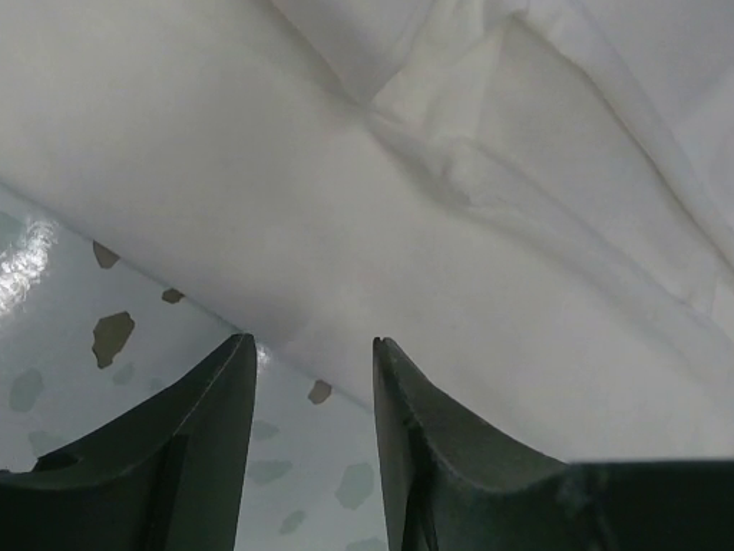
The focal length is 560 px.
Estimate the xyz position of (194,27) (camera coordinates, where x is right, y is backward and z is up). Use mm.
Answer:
(-52, -162, 74)

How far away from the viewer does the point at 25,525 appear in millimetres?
44

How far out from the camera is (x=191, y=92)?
0.543ft

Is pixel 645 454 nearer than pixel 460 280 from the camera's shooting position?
No

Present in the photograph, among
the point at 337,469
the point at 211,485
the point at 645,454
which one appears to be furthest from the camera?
the point at 645,454

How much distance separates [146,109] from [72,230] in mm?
42

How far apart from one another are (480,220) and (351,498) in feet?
0.383

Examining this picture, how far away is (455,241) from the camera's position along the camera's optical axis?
208 mm

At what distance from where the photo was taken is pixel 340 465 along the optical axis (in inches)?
8.34

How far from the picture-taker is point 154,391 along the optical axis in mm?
181

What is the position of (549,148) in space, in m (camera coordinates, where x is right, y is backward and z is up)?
(0.070, -0.214, 0.048)

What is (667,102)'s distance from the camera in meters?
0.228

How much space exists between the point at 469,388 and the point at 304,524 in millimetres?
82

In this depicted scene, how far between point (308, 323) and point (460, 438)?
117mm

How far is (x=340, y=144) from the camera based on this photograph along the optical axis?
185 mm

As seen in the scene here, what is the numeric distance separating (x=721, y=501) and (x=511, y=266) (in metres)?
0.189

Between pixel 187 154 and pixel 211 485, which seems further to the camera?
pixel 187 154

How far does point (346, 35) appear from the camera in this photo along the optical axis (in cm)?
16.9

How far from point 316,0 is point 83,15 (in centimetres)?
6.7

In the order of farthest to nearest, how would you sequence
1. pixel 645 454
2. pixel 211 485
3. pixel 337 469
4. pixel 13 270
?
pixel 645 454
pixel 337 469
pixel 13 270
pixel 211 485

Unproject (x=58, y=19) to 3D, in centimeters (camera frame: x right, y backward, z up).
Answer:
(-8.7, -14.9, 7.2)

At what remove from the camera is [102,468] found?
6.7cm

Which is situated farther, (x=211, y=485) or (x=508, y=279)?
(x=508, y=279)
